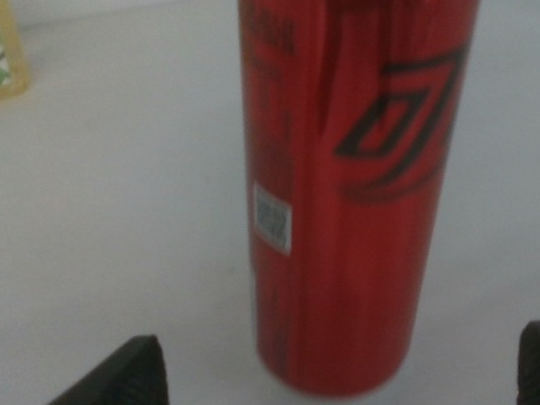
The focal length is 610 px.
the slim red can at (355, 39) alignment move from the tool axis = Right: 0.2 cm and up: 6.1 cm.
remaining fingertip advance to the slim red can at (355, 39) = 2.7 cm.
